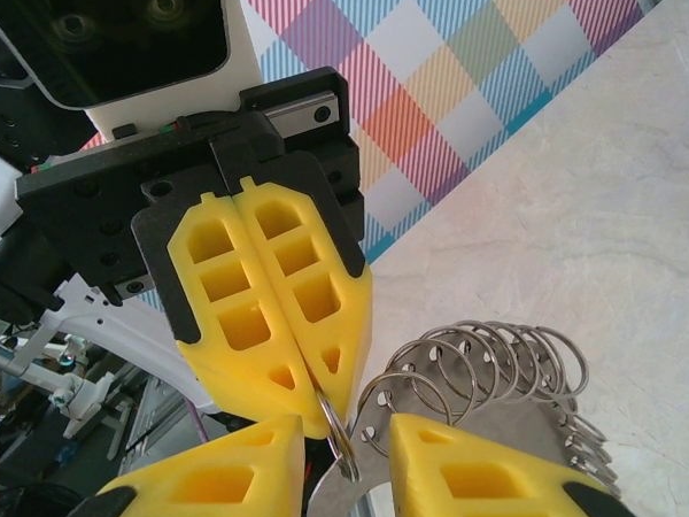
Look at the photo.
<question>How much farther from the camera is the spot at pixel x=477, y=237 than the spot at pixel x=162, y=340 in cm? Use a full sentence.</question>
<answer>The spot at pixel x=477, y=237 sits deeper in the scene than the spot at pixel x=162, y=340, by 15.6 centimeters.</answer>
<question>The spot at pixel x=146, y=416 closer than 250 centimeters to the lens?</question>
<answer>yes</answer>
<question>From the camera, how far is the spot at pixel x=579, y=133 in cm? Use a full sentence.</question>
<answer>The photo places the spot at pixel x=579, y=133 at a depth of 58.6 centimeters.</answer>
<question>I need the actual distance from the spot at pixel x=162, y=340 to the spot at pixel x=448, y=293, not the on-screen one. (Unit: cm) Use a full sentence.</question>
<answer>The spot at pixel x=162, y=340 and the spot at pixel x=448, y=293 sit about 33.8 centimeters from each other.</answer>
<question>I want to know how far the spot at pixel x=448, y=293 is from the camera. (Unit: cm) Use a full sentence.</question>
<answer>The range from the camera to the spot at pixel x=448, y=293 is 56.9 centimeters.</answer>
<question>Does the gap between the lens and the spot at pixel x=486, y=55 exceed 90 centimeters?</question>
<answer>no</answer>
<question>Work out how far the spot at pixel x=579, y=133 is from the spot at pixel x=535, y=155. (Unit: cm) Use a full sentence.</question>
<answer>The distance from the spot at pixel x=579, y=133 to the spot at pixel x=535, y=155 is 5.8 centimeters.</answer>
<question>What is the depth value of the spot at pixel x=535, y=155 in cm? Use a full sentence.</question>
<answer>From the viewpoint of this photo, the spot at pixel x=535, y=155 is 62.2 centimeters away.</answer>
